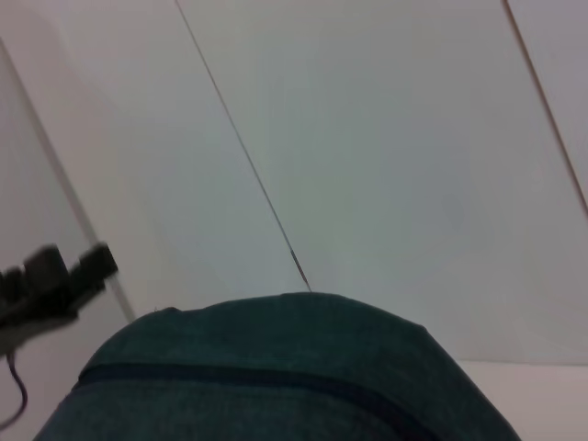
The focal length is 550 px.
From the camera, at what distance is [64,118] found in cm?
103.6

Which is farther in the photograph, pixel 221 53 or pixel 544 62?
pixel 221 53

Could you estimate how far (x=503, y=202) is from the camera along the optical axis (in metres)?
0.431

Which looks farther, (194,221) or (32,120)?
(32,120)

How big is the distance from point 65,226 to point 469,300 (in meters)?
0.970

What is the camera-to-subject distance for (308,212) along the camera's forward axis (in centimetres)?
61.7

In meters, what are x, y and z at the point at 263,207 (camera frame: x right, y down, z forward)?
(-0.046, -0.019, 0.682)

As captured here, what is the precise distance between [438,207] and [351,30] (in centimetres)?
16.5

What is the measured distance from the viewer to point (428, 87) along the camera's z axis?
1.423 feet

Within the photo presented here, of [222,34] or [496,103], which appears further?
[222,34]

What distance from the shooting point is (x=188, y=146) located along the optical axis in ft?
2.451

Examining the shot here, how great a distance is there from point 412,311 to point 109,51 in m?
0.553

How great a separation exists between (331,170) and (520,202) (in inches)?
7.67

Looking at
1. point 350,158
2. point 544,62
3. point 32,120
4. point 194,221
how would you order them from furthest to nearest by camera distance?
point 32,120, point 194,221, point 350,158, point 544,62

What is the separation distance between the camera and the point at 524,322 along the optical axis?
0.466m

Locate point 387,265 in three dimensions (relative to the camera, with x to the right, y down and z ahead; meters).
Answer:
(0.087, 0.044, 0.558)

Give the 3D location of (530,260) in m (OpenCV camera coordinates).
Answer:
(0.179, 0.030, 0.436)

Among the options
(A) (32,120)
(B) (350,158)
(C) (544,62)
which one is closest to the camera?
(C) (544,62)

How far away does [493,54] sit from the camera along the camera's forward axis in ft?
1.266

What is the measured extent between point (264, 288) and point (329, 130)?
311mm

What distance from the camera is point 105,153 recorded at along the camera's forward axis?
3.164 feet

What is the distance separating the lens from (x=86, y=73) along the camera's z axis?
0.875m

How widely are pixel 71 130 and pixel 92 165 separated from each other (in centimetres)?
7.6
